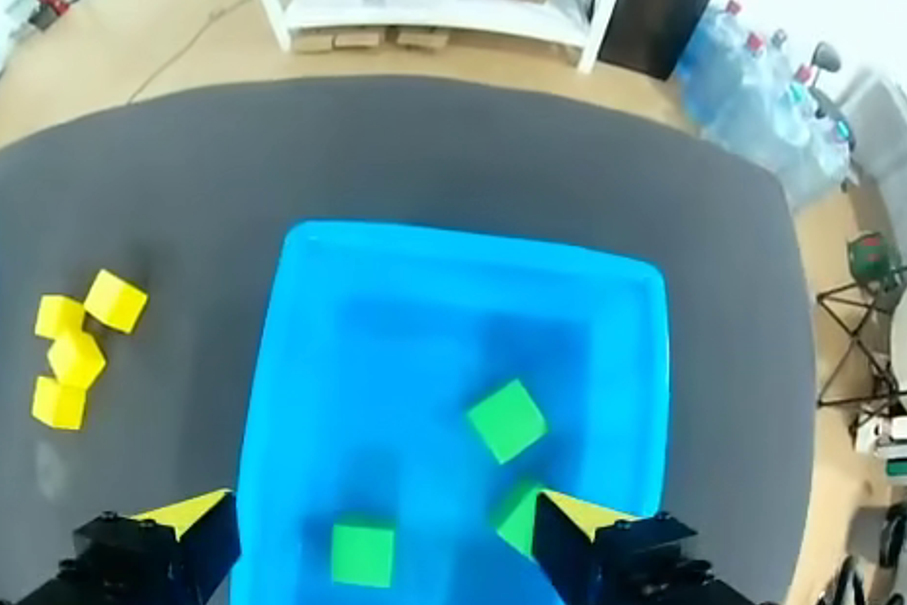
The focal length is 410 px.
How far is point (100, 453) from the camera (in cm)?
23.2
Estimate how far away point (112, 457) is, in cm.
23.1
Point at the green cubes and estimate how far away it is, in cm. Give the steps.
Pixel: (506, 420)
Opposite edges: (481, 440), (534, 403)
Size in pixels = sqrt((534 - 481)^2 + (440 - 403)^2) = 65 px
True size: about 3.0 cm
Distance = focal length * true size / size in pixels = 410 * 3.0 / 65 = 18.9 cm
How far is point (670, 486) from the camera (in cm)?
20.5
